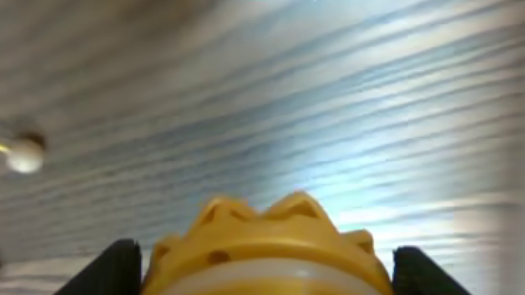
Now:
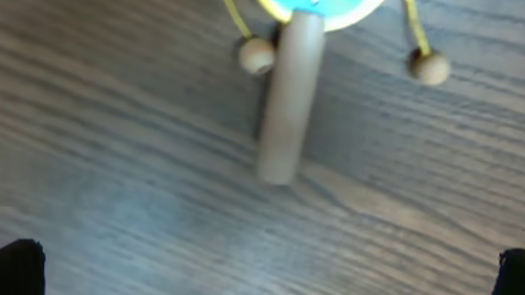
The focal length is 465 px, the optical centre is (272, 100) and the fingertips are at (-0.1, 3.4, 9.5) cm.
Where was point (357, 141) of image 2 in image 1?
[39, 232]
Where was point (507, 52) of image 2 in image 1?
[90, 98]
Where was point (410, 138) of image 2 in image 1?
[78, 206]
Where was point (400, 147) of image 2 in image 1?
[78, 216]
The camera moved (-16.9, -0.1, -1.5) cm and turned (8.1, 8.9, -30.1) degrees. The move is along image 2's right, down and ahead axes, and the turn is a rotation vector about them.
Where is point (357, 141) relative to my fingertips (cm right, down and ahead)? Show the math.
Match in image 1: (39, 232)
Lens distortion: small
With the camera's turn undone = (39, 232) rotated by (-8.1, -8.9, 30.1) degrees = (-127, 144)
Shift in x = -127 − 357 = -484 px
Pixels from centre = -127 − 272 = -399 px
Depth = (focal length × move right − pixels from centre × move ahead) / shift = (465 × (-16.9) − (-399) × (-1.5)) / (-484) = (-7858.5 − 598.5) / (-484) = -8457 / (-484) = 17.5 cm
Right of the camera = (x − centre x) × depth / focal length = (357 − 272) × 17.5 / 465 = 3.2 cm
Down from the camera = (y − centre y) × depth / focal length = (141 − 100) × 17.5 / 465 = 1.5 cm
From the fingertips = (right, down, depth) − fingertips = (3.2, 1.5, 17.5) − (-0.1, 3.4, 9.5) = (3.3, -1.9, 8.0) cm
Would closing now pinch that exact spot? no
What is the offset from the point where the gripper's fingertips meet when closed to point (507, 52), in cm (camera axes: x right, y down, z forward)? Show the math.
Match in image 1: (90, 98)
Lens distortion: small
With the camera's turn undone = (90, 98) rotated by (-8.1, -8.9, 30.1) degrees = (16, 46)
Shift in x = 16 − 507 = -491 px
Pixels from centre = 16 − 272 = -256 px
Depth = (focal length × move right − pixels from centre × move ahead) / shift = (465 × (-16.9) − (-256) × (-1.5)) / (-491) = (-7858.5 − 384) / (-491) = -8242.5 / (-491) = 16.8 cm
Right of the camera = (x − centre x) × depth / focal length = (507 − 272) × 16.8 / 465 = 8.5 cm
Down from the camera = (y − centre y) × depth / focal length = (52 − 100) × 16.8 / 465 = -1.7 cm
From the fingertips = (right, down, depth) − fingertips = (8.5, -1.7, 16.8) − (-0.1, 3.4, 9.5) = (8.6, -5.1, 7.3) cm
Would closing now pinch that exact spot? no
